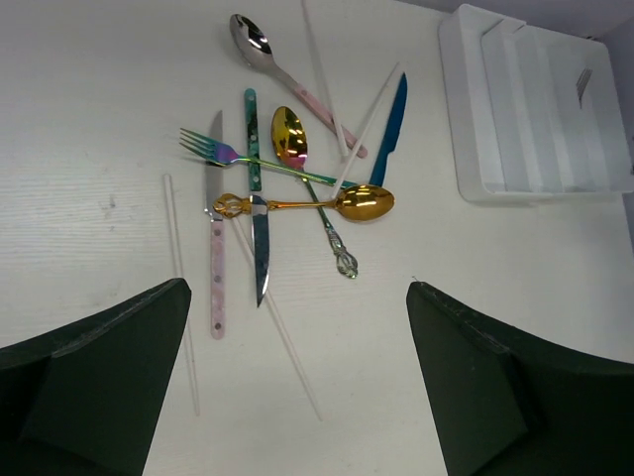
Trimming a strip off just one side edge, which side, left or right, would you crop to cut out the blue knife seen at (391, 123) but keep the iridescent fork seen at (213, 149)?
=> right
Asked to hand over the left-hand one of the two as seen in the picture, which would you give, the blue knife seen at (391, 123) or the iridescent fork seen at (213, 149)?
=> the iridescent fork
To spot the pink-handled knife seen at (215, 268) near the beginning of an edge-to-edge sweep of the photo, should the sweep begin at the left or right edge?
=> left
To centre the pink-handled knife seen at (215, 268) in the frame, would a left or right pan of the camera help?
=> left
